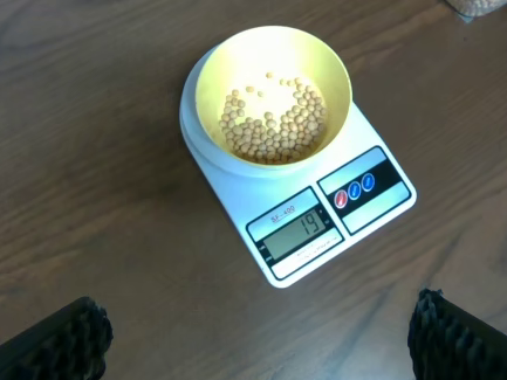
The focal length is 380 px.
> How far from the tips of my gripper is the pale yellow bowl at (282, 50) (centimetres)? Return JSON.
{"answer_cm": 26.9}
> Distance from the end of the fingers to the white scale at (302, 212), please. I need it in centimetres. Return JSON.
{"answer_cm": 23.4}
